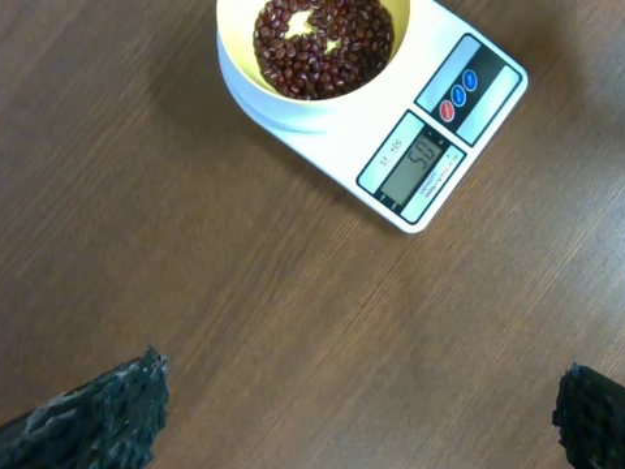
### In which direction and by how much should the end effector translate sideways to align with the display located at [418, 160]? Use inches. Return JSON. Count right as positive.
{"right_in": 1.4}

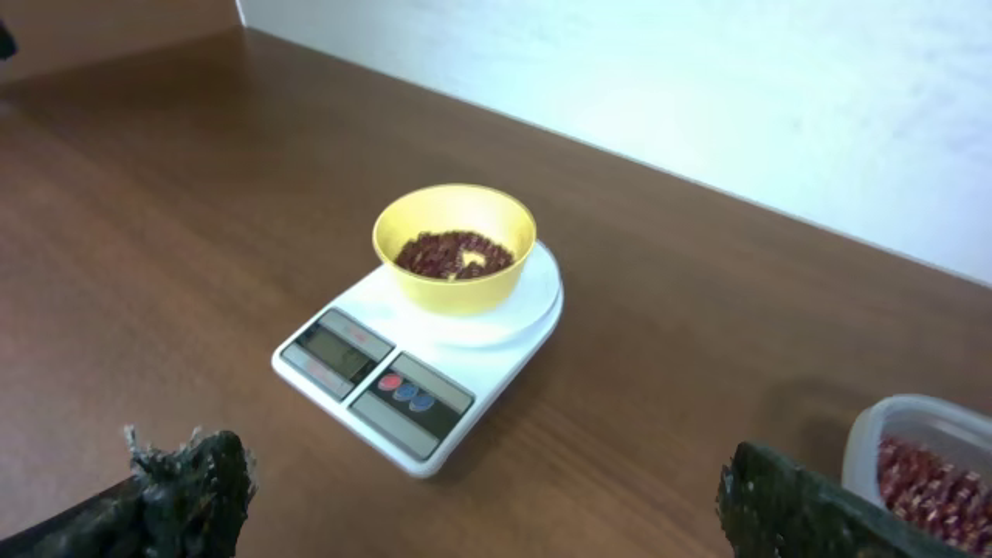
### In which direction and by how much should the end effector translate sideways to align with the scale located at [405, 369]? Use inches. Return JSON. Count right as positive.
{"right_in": -2.5}

